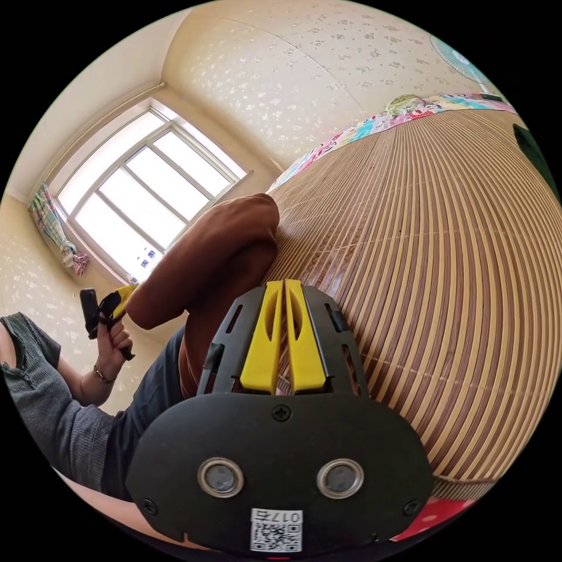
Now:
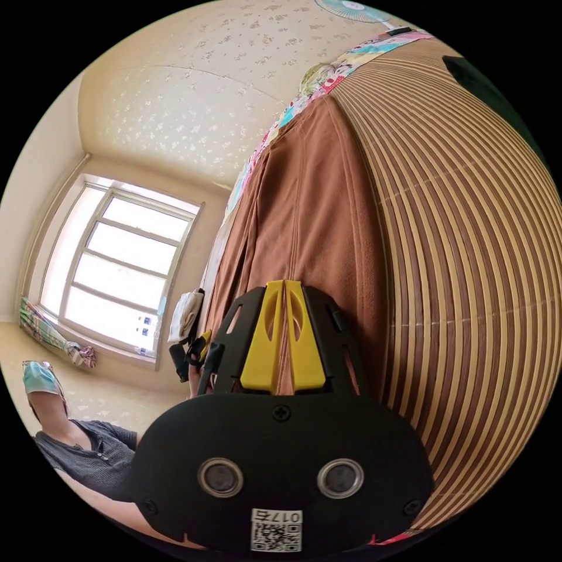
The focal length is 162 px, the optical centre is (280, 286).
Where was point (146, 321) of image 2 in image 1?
[150, 254]
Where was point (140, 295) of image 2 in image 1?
[155, 229]
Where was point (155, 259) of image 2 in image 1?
[184, 202]
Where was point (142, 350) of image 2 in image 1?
[133, 280]
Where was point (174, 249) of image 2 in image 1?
[206, 201]
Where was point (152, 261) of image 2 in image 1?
[181, 203]
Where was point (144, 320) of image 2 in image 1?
[148, 252]
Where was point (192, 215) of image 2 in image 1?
[236, 178]
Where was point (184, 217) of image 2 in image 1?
[228, 177]
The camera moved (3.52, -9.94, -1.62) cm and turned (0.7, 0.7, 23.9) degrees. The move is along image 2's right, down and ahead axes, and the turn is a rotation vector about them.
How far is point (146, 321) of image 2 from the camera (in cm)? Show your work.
In image 1: (150, 254)
Lens distortion: too large to triangulate
Estimated depth ~ 134.4 cm
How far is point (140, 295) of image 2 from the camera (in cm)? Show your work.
In image 1: (155, 229)
Lens distortion: too large to triangulate
Estimated depth ~ 140.9 cm
